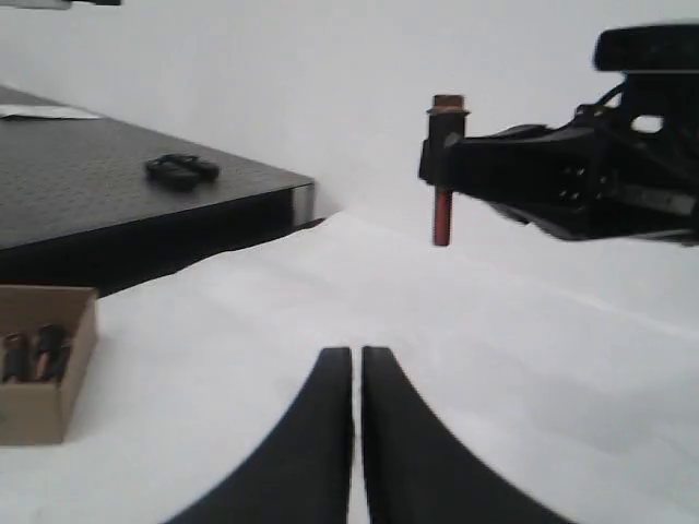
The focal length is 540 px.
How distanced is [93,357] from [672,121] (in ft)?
1.46

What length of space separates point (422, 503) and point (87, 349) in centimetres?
44.1

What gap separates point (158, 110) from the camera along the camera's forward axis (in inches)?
41.44

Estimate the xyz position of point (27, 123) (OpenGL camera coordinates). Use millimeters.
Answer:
(-562, 201, -950)

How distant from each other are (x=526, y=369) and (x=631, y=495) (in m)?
0.15

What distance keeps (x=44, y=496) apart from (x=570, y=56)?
68.3cm

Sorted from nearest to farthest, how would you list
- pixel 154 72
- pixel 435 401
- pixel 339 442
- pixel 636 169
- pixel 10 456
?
pixel 339 442 → pixel 636 169 → pixel 10 456 → pixel 435 401 → pixel 154 72

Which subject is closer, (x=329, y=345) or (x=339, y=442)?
(x=339, y=442)

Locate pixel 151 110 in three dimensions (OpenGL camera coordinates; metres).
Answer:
(-0.390, 0.251, -1.065)

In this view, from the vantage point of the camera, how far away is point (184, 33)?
956 mm

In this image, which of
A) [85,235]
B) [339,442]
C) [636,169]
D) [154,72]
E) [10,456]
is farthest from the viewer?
[154,72]

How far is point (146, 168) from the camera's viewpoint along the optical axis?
30.17 inches

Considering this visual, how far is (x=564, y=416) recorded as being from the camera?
1.561 feet

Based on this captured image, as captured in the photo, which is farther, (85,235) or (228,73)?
(228,73)

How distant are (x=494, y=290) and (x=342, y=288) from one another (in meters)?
0.20

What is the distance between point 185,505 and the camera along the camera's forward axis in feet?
1.10

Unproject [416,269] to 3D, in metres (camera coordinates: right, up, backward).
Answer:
(0.091, -0.041, -0.733)

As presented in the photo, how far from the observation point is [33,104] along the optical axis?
109.3 centimetres

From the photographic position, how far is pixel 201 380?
0.45 m

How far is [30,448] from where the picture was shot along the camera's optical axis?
357 mm

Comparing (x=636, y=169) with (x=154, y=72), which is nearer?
(x=636, y=169)

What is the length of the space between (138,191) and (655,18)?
25.92 inches

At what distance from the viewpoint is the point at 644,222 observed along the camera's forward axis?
21.9 cm
